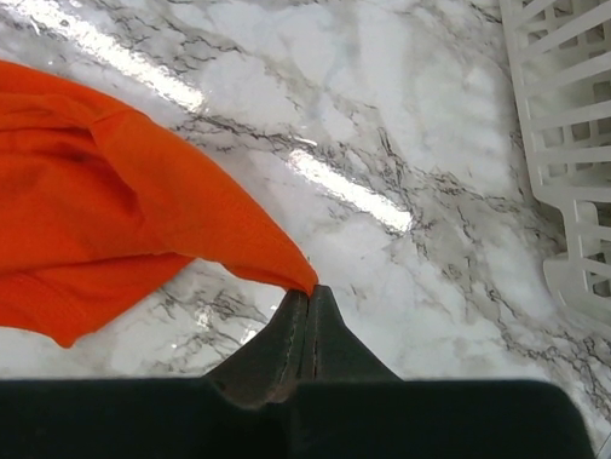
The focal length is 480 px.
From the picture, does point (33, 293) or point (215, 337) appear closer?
point (33, 293)

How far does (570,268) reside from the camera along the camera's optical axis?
0.297 m

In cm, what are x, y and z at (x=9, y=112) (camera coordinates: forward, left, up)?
(28.0, 17.0, 6.7)

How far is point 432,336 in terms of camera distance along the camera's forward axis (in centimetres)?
34.6

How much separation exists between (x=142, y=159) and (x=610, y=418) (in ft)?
1.324

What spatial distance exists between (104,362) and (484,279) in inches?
10.75

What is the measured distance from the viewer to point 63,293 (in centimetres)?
29.8

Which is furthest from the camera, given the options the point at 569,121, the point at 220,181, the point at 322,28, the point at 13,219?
the point at 322,28

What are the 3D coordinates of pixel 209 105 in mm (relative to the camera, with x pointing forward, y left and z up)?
(312, 61, 80)

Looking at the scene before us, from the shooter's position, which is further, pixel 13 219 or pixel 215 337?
pixel 215 337

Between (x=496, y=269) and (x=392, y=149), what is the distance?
0.392ft

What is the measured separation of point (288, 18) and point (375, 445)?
0.318m

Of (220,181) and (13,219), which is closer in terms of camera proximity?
(220,181)

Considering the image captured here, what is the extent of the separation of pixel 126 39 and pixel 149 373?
0.218 metres

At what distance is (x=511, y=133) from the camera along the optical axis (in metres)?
0.335

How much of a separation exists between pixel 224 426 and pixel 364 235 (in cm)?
29.2

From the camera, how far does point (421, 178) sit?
1.089 feet

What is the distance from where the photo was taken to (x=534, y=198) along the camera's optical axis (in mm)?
343

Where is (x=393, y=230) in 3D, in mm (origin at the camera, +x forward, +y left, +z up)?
(334, -63, -1)

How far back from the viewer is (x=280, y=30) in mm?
311

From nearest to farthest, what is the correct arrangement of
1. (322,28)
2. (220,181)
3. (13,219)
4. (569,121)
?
(220,181)
(569,121)
(13,219)
(322,28)

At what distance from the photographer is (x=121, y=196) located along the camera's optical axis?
275 mm

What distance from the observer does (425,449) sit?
0.101 ft
